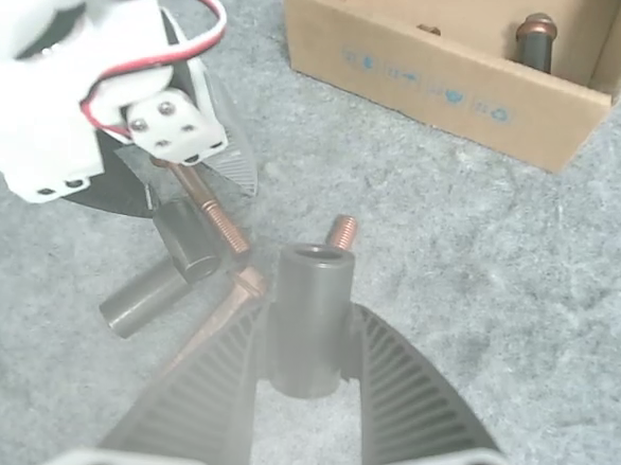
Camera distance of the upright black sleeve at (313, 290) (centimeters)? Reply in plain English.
It's 11.8 cm away.
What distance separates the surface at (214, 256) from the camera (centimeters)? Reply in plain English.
Looks like 20.4 cm.
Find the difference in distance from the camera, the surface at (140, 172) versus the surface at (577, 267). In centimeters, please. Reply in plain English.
The surface at (140, 172) is 3.6 cm farther back.
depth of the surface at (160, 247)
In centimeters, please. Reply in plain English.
22.2 cm, roughly.
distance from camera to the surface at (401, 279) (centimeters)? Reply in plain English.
Looks like 20.7 cm.
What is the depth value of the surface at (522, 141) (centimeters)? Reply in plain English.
21.8 cm from the camera.
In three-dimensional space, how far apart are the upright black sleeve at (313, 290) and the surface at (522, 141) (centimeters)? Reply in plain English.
Roughly 15.1 cm in a straight line.
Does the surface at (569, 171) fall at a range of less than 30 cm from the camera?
Yep
